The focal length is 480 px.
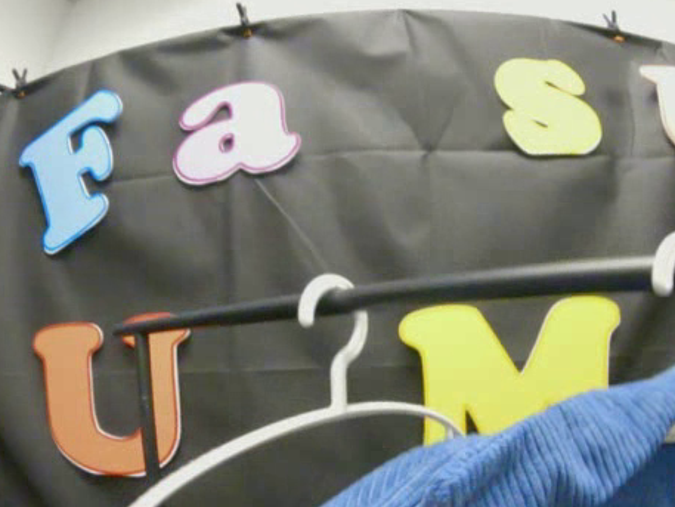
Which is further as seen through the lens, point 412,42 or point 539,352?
point 412,42

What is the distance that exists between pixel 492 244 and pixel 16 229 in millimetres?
819

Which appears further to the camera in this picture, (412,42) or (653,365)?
(412,42)

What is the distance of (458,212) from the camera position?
686 mm

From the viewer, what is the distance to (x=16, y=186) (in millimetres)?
764

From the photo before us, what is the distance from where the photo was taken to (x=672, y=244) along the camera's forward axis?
6.73 inches

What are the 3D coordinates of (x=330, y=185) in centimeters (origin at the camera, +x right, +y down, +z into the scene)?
(-1.0, -11.9, 71.6)

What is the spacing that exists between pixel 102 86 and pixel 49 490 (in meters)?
0.871

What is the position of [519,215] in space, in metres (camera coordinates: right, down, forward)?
(0.271, -0.077, 0.679)

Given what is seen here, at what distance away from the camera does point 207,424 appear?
62.5cm

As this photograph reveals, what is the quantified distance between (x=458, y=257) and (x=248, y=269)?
304 millimetres

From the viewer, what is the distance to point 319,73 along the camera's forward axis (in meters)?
0.779

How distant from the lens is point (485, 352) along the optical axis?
0.614 metres

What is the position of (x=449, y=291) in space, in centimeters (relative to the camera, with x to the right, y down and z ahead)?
(5.7, 2.0, 23.4)

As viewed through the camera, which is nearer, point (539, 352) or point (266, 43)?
point (539, 352)

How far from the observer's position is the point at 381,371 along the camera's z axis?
0.626 meters

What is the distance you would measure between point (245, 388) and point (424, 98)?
1.943 ft

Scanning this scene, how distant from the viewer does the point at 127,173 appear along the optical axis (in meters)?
0.754

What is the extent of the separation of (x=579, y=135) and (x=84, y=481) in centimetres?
107.0

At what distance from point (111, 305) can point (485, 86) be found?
0.741m

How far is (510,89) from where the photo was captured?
0.734 meters
